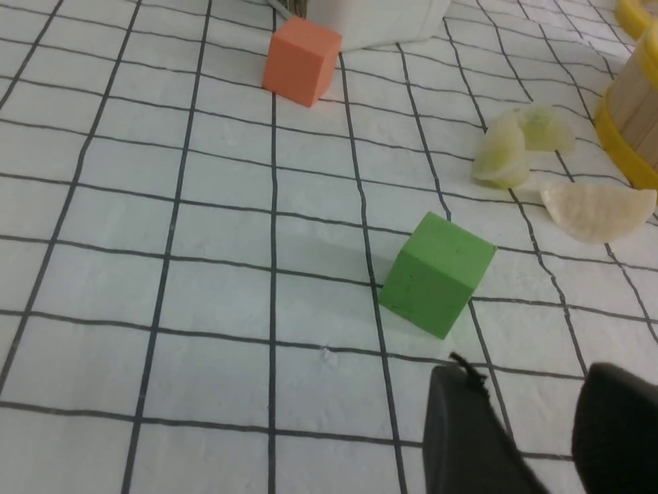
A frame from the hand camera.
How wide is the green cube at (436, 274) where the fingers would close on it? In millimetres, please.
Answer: Probably around 35 millimetres.
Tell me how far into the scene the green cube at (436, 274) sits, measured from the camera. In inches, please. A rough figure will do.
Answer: Somewhere near 10 inches.
